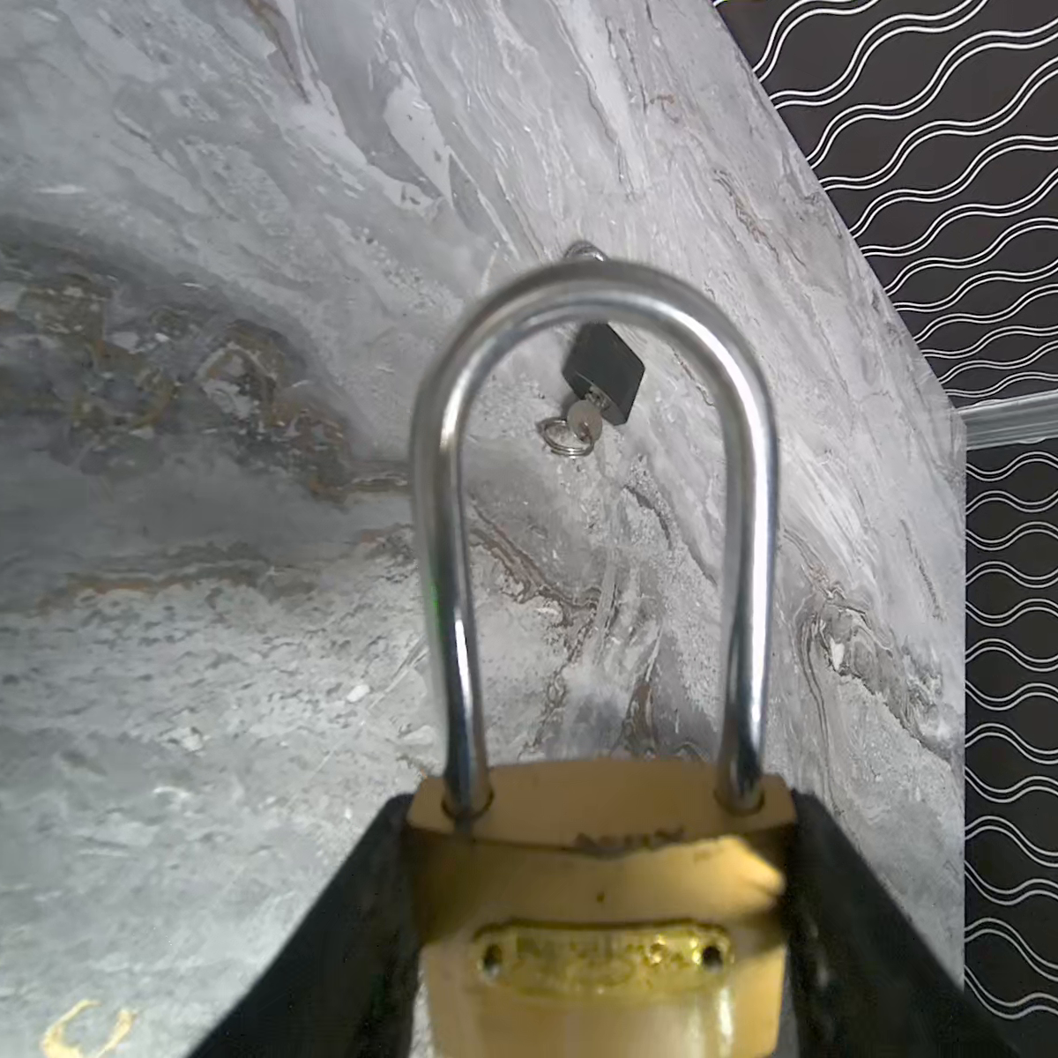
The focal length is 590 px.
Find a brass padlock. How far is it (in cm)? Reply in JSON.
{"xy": [540, 964], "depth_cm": 7.3}
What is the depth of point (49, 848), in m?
0.122
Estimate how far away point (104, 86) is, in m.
0.139
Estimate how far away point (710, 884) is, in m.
0.074
